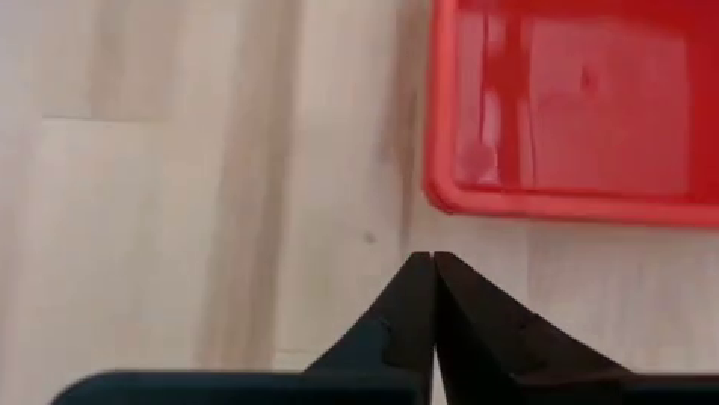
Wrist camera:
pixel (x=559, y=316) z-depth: 17.5 centimeters
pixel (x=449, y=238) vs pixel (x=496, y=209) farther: Pixel (x=449, y=238)
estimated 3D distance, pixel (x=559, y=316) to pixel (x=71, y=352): 16.8 centimeters
